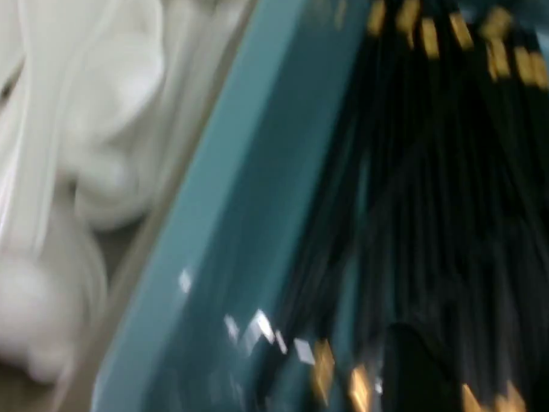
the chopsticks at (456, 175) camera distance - 10.0 in.
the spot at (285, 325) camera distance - 9.0 in.
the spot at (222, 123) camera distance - 6.9 in.
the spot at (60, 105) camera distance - 8.6 in.
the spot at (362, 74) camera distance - 10.9 in.
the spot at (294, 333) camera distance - 8.9 in.
